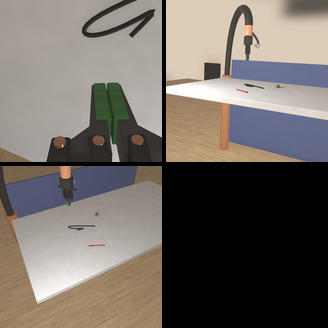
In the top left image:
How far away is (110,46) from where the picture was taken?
26.8 cm

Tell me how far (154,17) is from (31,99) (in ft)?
0.820

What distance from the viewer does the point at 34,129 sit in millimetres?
364

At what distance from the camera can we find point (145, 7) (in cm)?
23.8

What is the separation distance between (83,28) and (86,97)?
0.414 ft

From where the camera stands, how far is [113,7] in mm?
234

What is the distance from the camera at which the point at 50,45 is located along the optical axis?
0.272 m

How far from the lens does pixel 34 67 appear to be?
0.293m

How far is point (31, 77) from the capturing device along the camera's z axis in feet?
0.993

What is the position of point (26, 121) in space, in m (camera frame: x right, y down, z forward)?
(-0.111, 0.083, 0.354)

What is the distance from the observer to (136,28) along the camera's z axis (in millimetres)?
247

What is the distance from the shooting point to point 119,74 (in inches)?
11.46

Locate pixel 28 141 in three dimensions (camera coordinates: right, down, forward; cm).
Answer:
(-11.7, 13.3, 38.4)

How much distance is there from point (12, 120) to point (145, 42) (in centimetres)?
29.1

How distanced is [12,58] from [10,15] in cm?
6.9

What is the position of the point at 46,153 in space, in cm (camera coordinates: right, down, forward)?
(-8.0, 16.9, 40.1)

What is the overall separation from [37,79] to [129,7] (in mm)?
188
